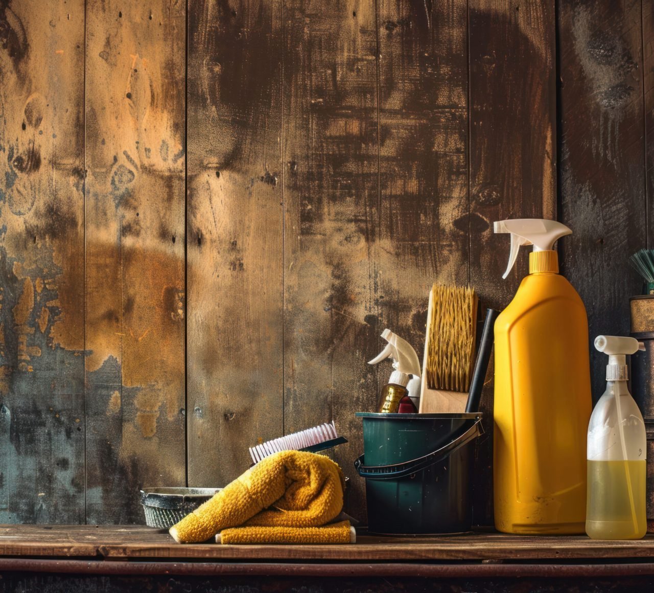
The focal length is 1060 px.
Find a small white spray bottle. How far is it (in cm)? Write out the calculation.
Pixel: (615, 452)
Opposite edges: (615, 336), (615, 538)
Span in the image = 538 − 336 = 202 px
Actual span ≈ 21.8 cm
Distance from the camera = focal length × actual span / span in the image = 1060 × 21.8 / 202 = 114.4 cm
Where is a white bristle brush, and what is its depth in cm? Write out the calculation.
Pixel: (300, 442)
Opposite edges: (250, 453), (346, 438)
Span in the image = √((346 − 250)² + (453 − 438)²) = 97 px
Actual span ≈ 11.1 cm
Distance from the camera = focal length × actual span / span in the image = 1060 × 11.1 / 97 = 121.3 cm
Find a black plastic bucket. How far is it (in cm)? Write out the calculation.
Pixel: (418, 472)
Opposite edges: (415, 533), (422, 414)
Span in the image = √((422 − 415)² + (533 − 414)²) = 119 px
Actual span ≈ 13.0 cm
Distance from the camera = focal length × actual span / span in the image = 1060 × 13.0 / 119 = 115.8 cm
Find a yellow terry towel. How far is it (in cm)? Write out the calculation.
Pixel: (276, 490)
Opposite edges: (170, 531), (344, 481)
Span in the image = √((344 − 170)² + (531 − 481)²) = 181 px
Actual span ≈ 19.1 cm
Distance from the camera = focal length × actual span / span in the image = 1060 × 19.1 / 181 = 111.9 cm
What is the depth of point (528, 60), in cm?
131.6
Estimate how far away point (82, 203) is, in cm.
130.9
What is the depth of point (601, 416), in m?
1.153
